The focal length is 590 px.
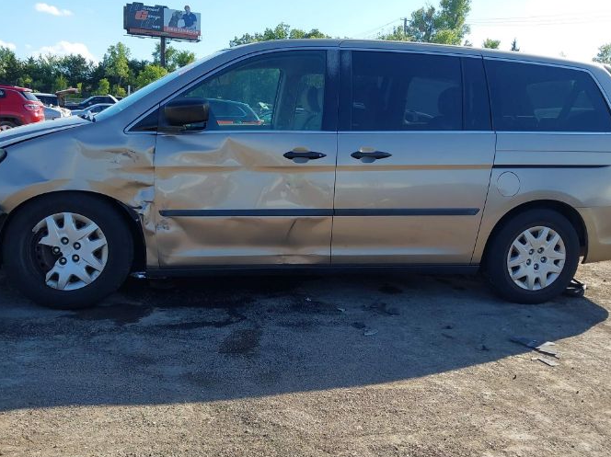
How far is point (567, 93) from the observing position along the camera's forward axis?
4793mm

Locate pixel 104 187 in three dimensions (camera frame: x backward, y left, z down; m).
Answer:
(-3.99, 1.38, -0.28)

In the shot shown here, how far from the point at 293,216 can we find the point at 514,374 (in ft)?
5.76

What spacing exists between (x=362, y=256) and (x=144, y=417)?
6.96 ft

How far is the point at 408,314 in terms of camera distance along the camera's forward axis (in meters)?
4.45

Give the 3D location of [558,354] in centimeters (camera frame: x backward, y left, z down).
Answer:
(-390, -162, 81)

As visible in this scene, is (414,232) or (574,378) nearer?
(574,378)

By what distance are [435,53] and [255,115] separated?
5.05ft

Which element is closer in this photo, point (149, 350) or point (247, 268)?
point (149, 350)

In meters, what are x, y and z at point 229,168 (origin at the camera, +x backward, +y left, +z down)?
(-4.13, 0.53, -0.42)

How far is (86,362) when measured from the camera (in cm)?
334

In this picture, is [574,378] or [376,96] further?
[376,96]

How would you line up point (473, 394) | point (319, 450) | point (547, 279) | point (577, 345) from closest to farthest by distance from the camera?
point (319, 450) → point (473, 394) → point (577, 345) → point (547, 279)

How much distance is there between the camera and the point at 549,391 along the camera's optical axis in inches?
132

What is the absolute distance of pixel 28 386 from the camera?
9.95 ft

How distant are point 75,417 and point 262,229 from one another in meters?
1.87

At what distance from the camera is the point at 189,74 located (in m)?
4.20

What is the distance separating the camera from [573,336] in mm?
4245

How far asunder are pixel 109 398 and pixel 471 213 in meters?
2.88

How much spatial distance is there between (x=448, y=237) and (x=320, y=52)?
66.7 inches

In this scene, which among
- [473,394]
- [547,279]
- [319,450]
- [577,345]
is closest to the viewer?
[319,450]

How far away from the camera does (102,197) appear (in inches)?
160

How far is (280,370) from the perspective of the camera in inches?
133
